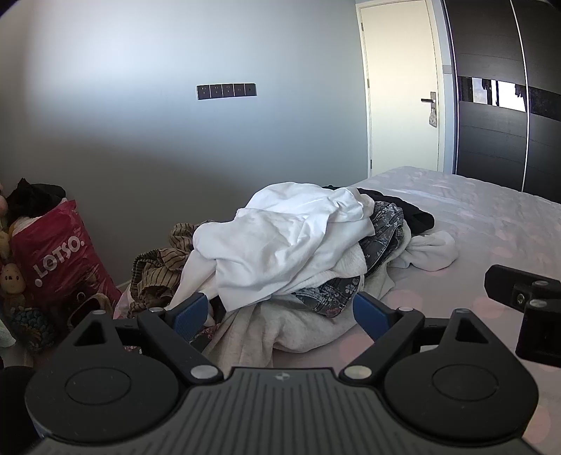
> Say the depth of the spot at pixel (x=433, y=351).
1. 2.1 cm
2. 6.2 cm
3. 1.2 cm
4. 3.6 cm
2
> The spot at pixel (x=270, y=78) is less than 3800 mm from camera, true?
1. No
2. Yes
2
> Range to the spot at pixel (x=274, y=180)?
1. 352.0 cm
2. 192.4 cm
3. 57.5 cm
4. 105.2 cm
2
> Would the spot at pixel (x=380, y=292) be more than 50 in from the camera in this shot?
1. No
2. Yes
1
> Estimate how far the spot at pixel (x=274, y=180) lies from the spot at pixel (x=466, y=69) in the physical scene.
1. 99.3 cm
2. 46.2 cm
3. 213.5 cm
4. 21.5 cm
3
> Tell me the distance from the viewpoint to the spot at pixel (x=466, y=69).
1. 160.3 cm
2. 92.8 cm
1
